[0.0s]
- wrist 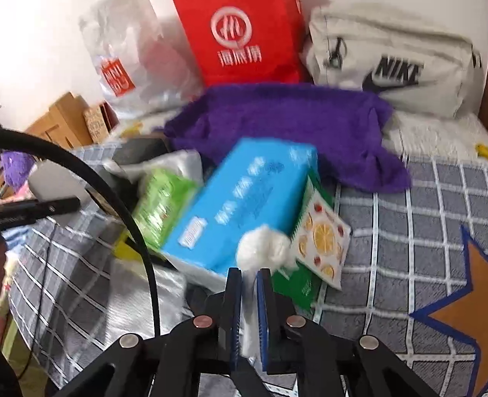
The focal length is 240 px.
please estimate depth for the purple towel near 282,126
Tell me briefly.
Close to 35.5 centimeters.

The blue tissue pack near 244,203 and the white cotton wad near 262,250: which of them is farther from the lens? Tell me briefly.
I think the blue tissue pack.

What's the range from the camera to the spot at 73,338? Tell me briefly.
Around 17.9 centimeters.

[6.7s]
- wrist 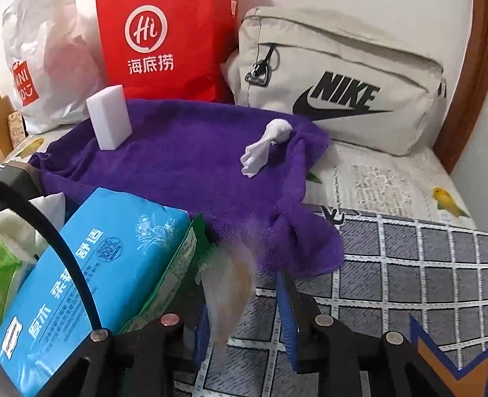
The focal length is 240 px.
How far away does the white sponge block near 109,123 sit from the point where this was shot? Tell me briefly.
Roughly 26.4 centimeters.

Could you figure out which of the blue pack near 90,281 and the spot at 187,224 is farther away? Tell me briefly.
It would be the spot at 187,224.

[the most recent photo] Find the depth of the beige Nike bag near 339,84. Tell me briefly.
I'd estimate 26.6 centimeters.

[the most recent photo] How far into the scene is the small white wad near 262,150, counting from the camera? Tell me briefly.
It's 24.4 centimeters away.

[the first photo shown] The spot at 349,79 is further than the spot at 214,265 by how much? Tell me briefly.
Approximately 18.3 centimeters.

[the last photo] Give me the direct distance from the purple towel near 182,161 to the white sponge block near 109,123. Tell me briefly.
Roughly 12.0 centimeters.

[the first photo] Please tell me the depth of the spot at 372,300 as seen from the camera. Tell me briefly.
The spot at 372,300 sits about 15.8 centimeters away.

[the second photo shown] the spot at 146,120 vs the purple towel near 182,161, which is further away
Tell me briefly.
The spot at 146,120 is farther.

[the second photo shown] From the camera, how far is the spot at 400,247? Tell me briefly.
The depth is 17.3 centimeters.

